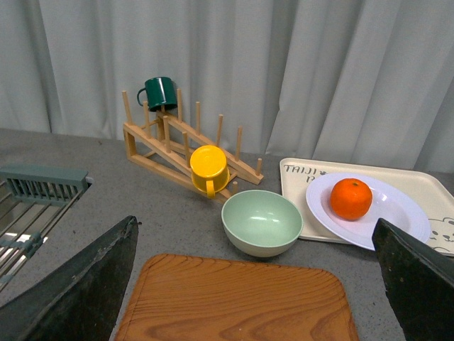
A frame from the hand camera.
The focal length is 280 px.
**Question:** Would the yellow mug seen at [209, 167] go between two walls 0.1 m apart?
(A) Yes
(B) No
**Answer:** A

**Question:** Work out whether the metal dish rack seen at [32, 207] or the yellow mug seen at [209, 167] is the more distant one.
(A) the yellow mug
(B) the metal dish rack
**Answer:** B

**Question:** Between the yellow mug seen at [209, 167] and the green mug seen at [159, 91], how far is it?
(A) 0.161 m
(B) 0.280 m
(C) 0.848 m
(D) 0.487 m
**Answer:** B

